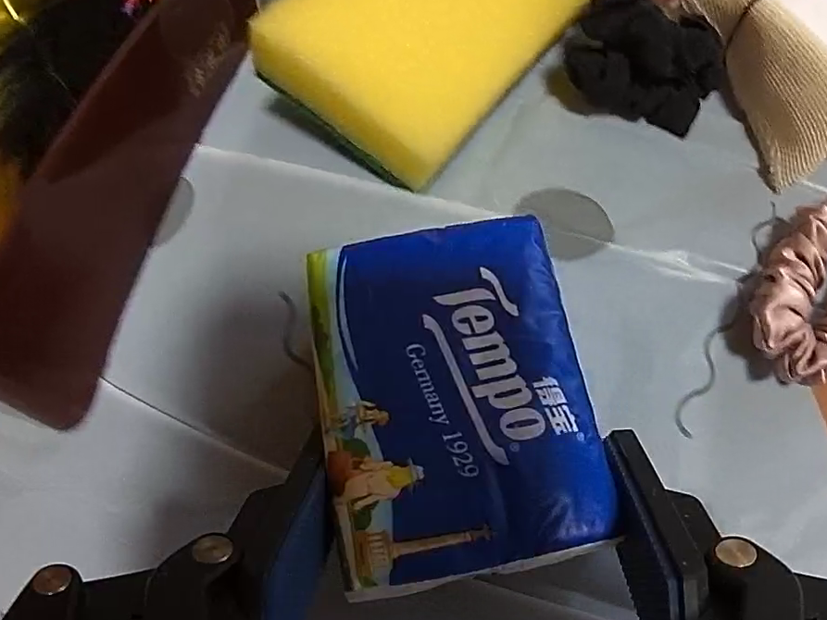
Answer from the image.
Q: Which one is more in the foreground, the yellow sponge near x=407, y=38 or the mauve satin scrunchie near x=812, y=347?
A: the mauve satin scrunchie
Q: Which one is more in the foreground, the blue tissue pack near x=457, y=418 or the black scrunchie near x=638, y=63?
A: the blue tissue pack
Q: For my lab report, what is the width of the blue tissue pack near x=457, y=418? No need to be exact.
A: around 5 cm
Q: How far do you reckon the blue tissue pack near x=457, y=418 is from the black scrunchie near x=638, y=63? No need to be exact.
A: around 13 cm
